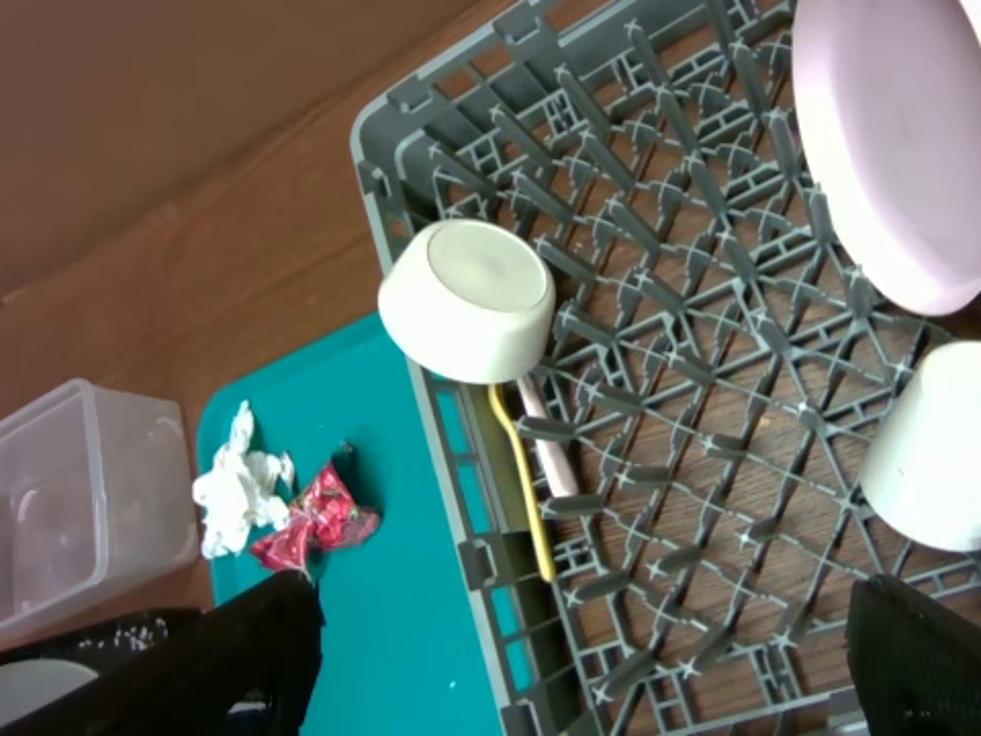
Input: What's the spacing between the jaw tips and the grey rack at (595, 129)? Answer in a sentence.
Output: The grey rack at (595, 129) is located 45 centimetres from the end effector's fingertips.
